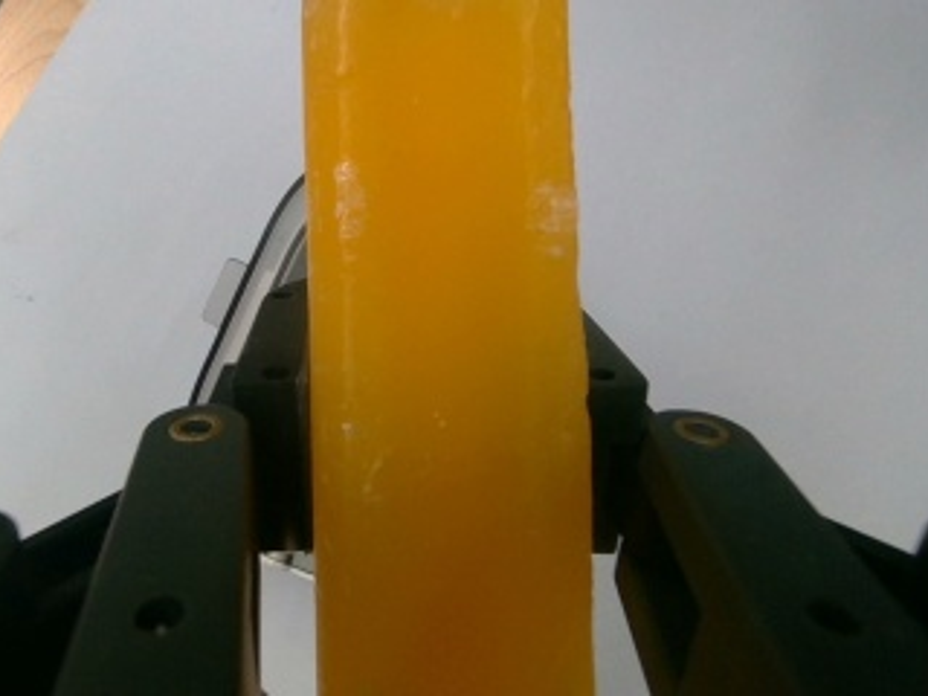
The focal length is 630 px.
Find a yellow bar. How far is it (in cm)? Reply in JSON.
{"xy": [450, 421], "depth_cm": 7.5}
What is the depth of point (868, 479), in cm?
20.8
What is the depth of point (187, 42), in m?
0.276
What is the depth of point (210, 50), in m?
0.274
